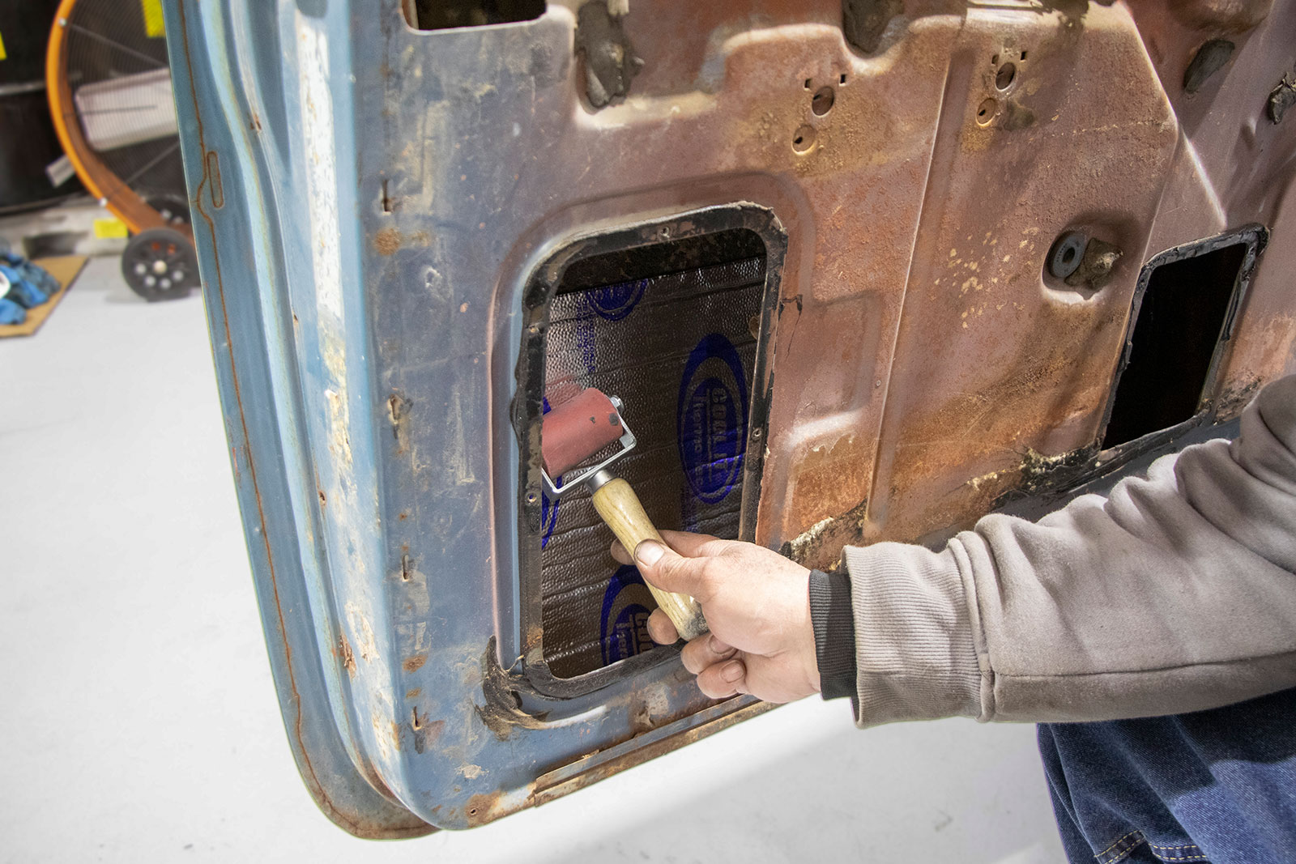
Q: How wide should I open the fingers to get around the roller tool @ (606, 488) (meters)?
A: 0.057 m
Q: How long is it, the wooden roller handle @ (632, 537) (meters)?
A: 0.112 m
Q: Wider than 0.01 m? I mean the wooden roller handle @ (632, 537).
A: Yep
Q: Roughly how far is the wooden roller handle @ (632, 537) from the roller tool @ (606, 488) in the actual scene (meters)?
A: 0.034 m
